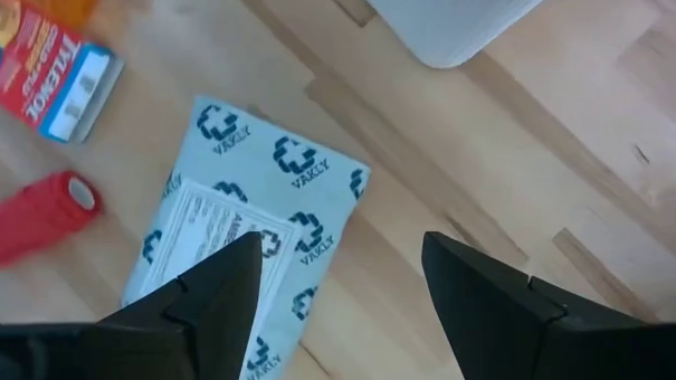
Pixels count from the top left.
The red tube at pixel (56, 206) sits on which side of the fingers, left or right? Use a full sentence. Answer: With the gripper as reference, the red tube at pixel (56, 206) sits to the left.
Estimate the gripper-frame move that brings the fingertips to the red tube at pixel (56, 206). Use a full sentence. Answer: The hand-frame displacement from the fingertips to the red tube at pixel (56, 206) is 7.4 inches left, 1.6 inches down and 5.2 inches forward.
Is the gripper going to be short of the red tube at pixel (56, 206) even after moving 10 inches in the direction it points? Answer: no
